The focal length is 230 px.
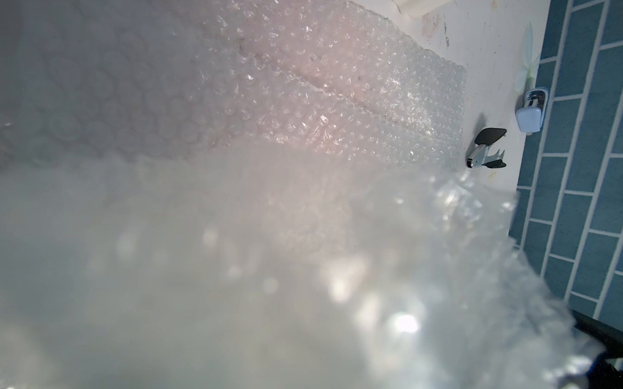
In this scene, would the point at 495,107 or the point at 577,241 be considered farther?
the point at 577,241

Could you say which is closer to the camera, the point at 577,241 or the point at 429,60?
the point at 429,60

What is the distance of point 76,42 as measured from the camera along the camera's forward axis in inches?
4.00

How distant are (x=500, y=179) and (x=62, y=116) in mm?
531

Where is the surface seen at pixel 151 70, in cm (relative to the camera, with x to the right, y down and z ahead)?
(-8.0, -5.8, 11.7)

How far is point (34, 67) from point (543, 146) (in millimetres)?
690

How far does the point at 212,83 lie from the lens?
13.4 centimetres

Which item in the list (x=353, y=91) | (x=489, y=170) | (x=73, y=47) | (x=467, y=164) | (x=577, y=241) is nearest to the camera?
(x=73, y=47)

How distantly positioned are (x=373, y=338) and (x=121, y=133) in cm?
26.4

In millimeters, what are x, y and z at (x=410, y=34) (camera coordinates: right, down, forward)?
(88, -133, 224)

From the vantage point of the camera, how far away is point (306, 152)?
0.571 feet

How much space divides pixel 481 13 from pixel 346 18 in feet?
0.688

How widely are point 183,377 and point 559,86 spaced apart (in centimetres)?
68.0

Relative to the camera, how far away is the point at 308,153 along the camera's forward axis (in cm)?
17.5

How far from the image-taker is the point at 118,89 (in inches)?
4.38

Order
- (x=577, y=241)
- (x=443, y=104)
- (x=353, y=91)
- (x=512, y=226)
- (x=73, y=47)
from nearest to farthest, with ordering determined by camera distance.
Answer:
1. (x=73, y=47)
2. (x=353, y=91)
3. (x=443, y=104)
4. (x=577, y=241)
5. (x=512, y=226)

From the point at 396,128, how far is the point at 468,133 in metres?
0.154

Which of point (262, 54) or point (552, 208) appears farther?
point (552, 208)

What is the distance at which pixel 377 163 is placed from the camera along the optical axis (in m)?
0.223

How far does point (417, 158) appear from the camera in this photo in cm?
26.1

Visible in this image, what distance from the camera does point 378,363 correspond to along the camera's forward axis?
0.211m

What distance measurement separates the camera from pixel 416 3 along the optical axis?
0.660 ft

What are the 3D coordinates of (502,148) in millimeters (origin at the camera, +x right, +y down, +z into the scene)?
(303, -67, 393)
